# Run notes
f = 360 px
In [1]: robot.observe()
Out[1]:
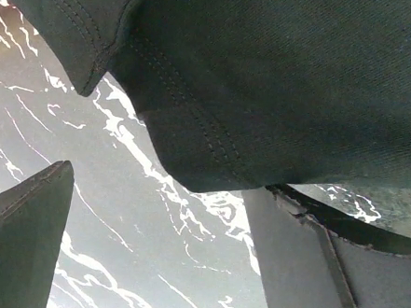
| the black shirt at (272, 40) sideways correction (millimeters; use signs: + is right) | 36 |
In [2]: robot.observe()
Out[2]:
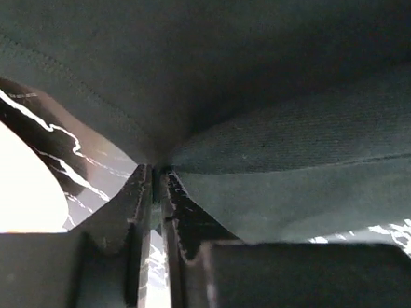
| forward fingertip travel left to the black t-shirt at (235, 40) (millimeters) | 26 |
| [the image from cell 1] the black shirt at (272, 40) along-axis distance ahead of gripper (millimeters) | 12 |
